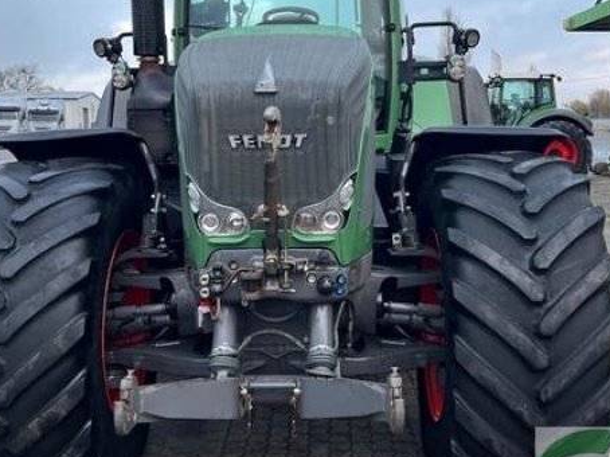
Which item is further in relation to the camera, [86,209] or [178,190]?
[178,190]

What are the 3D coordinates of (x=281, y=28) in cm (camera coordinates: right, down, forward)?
(-10, -85, 374)

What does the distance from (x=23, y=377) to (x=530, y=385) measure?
1.80 metres

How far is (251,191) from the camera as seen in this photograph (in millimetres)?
3255

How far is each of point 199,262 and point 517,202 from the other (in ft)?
4.00

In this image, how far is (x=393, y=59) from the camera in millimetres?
4521

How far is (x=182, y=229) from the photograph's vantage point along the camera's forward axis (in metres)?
4.03

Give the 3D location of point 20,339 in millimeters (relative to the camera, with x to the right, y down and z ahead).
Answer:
(-1021, 398, 3211)

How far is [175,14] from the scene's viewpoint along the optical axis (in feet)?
15.4

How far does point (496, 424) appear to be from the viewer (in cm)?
320

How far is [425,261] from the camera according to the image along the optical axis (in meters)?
3.91

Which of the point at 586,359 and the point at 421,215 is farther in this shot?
the point at 421,215

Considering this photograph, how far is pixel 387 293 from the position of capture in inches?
149

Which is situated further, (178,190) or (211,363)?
(178,190)

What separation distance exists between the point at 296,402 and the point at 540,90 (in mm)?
21108

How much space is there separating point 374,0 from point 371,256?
1594 mm

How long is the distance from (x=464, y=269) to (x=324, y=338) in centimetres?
57

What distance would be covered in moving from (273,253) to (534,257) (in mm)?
934

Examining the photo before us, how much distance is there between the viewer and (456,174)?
3584 mm

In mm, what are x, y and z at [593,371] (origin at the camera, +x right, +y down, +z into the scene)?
(1033, 512, 3204)

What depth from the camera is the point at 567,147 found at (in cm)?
842
